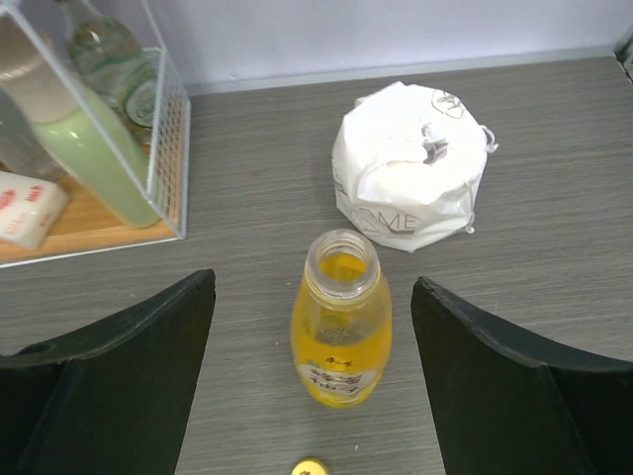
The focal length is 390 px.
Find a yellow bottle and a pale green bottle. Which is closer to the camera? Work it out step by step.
Yellow bottle: at (341, 314), depth: about 17.7 cm
Pale green bottle: at (64, 129), depth: about 28.2 cm
Depths: 17.7 < 28.2
Closer: yellow bottle
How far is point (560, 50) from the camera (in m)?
0.513
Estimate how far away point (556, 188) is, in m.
0.405
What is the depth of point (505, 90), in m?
0.472
